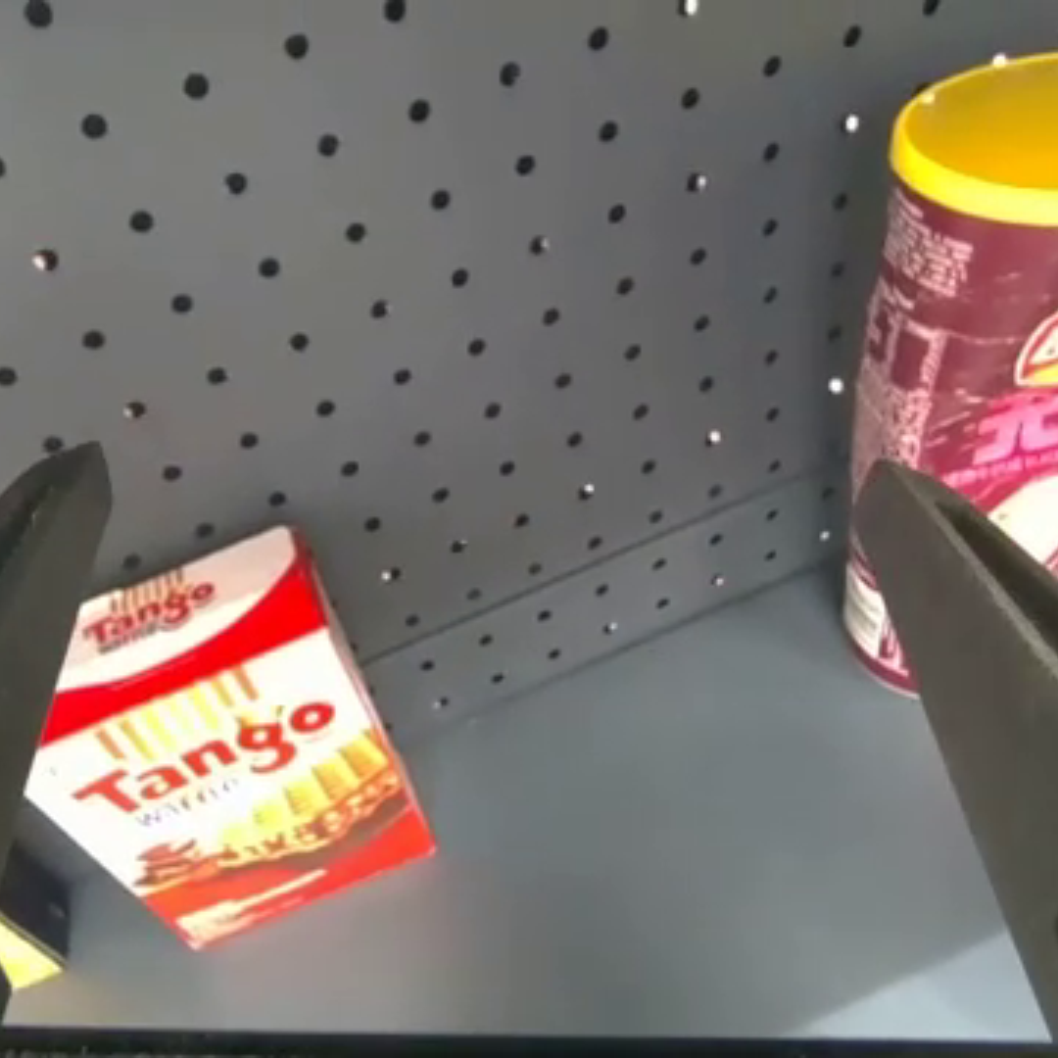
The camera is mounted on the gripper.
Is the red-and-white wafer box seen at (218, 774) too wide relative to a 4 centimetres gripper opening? yes
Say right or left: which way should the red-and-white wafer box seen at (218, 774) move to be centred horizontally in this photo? right
